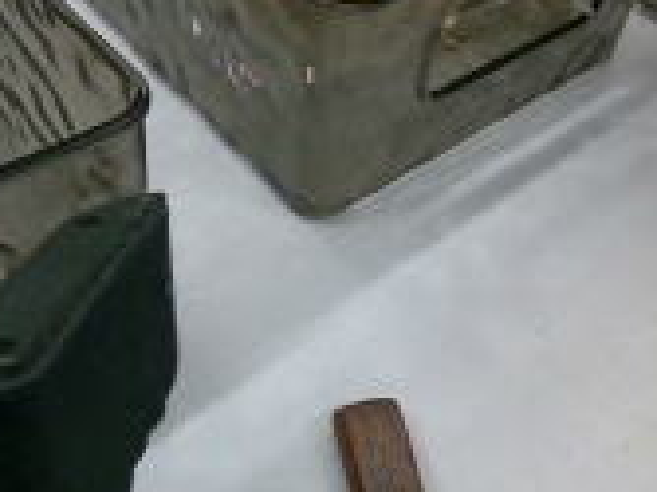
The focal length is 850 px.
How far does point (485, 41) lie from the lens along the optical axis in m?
0.280

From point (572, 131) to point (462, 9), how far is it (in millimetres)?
84

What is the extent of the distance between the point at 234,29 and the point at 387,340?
0.092 metres

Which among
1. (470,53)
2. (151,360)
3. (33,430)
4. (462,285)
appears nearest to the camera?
(33,430)

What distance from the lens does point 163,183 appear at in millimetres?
253

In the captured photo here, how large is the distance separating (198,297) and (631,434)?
0.382ft

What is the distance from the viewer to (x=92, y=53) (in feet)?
0.579

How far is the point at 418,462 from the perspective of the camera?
204 mm

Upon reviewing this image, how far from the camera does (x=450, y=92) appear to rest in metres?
0.244

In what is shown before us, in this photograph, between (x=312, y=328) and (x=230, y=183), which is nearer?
(x=312, y=328)

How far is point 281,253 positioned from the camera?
0.240 metres

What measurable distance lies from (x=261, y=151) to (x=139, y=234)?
161 millimetres

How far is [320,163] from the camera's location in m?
0.231

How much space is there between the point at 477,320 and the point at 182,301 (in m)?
0.079

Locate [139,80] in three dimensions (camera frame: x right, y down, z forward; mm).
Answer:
(-37, -33, 168)

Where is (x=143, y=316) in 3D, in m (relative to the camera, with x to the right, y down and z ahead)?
(-0.019, 0.007, 0.091)

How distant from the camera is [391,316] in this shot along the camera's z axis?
0.753ft

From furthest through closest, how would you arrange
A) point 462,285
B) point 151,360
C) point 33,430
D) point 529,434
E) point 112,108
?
point 462,285 > point 529,434 > point 112,108 > point 151,360 > point 33,430

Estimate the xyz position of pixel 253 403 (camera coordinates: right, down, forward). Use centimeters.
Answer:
(-1.8, 3.8, 21.1)

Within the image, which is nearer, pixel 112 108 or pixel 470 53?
pixel 112 108

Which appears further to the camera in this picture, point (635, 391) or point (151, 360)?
point (635, 391)

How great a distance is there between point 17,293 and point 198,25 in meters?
0.180

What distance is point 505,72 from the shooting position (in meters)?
0.258
